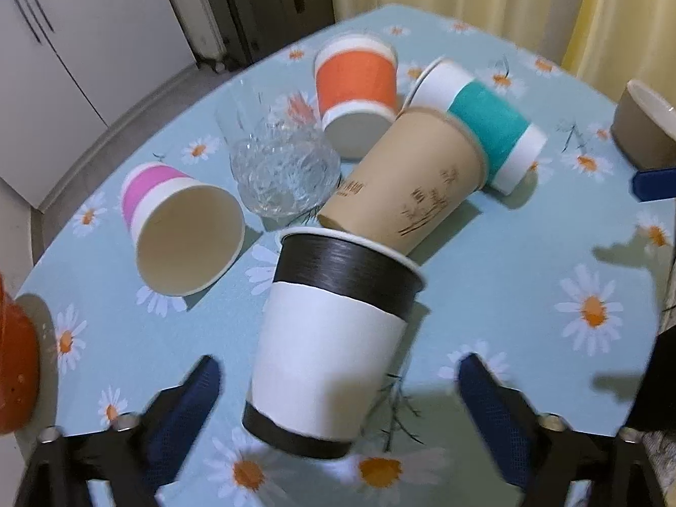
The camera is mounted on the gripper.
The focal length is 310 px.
- true distance the teal-banded cup at pixel (510, 141) to the orange cup at pixel (355, 68) (millimetres): 120
- farther object (the black-and-white paper cup at pixel (341, 294) | the orange cup at pixel (355, 68)): orange cup
- gripper opening for the black-and-white paper cup at pixel (341, 294) (millimetres): 58
